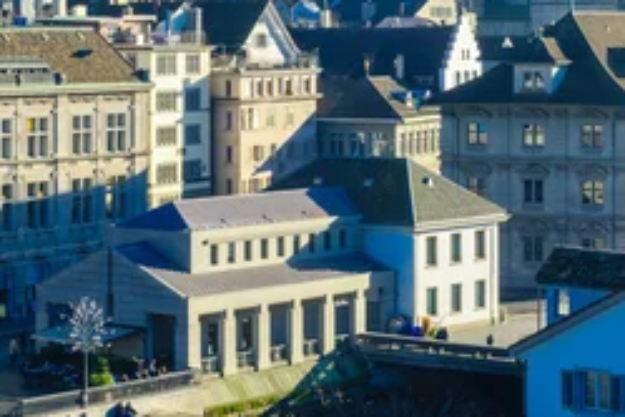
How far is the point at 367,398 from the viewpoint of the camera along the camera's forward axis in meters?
75.3

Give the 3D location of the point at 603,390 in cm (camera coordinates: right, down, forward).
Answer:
(602, 376, 5085)

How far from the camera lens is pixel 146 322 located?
2955 inches

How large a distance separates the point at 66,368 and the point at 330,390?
8.76 meters

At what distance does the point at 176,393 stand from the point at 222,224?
293 inches

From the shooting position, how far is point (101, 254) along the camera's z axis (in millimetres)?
75806

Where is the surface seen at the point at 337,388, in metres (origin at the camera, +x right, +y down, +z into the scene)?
(0.78, 5.61, 76.82)

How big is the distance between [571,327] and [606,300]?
938mm

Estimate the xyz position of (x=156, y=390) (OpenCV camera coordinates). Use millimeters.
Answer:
(-4518, 5281, 71243)

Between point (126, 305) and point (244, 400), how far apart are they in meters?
4.76

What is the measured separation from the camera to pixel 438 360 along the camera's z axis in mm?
74511

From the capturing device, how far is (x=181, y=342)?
74218mm

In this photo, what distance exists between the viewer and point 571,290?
63881 mm

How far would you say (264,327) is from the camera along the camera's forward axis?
76677 mm

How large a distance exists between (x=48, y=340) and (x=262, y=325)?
6.93 m

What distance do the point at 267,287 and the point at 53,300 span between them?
6.73 metres

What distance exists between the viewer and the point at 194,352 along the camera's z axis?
74.2 meters

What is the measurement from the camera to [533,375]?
51.7 metres
